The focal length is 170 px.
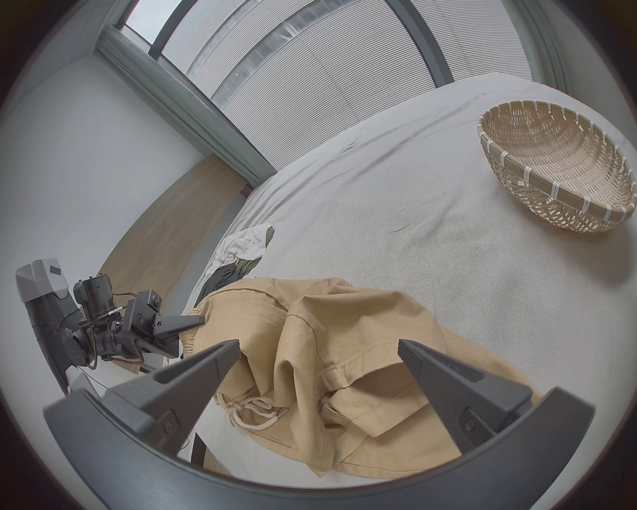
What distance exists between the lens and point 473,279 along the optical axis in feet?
0.485

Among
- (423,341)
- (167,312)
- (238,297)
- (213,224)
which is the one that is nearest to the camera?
(423,341)

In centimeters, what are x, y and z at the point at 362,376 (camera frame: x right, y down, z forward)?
(3.6, 9.6, 11.8)

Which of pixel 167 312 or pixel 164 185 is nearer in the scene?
pixel 167 312

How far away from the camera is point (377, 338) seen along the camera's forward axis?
0.128 meters

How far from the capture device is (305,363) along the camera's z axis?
123 millimetres

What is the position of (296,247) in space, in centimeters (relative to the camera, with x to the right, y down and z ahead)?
(-5.3, -1.8, 41.5)

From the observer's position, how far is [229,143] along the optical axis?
1036 millimetres

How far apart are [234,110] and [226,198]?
681 mm

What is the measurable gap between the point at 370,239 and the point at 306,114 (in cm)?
114.2

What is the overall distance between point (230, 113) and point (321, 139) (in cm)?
73.6

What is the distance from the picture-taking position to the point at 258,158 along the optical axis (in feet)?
3.825

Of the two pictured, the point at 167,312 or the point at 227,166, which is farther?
the point at 227,166

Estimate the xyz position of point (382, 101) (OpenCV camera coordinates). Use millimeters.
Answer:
(401, -950, 799)

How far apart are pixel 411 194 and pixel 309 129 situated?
109.3cm

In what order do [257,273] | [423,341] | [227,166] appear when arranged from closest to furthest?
[423,341] < [257,273] < [227,166]

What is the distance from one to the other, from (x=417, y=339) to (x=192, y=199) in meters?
1.290

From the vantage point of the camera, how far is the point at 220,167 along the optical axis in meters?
1.159

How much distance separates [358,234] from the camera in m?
0.308

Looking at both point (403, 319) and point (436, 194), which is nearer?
point (403, 319)

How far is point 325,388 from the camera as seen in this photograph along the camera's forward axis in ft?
0.474

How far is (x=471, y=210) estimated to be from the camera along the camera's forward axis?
7.32 inches

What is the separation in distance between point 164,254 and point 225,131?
0.923 meters
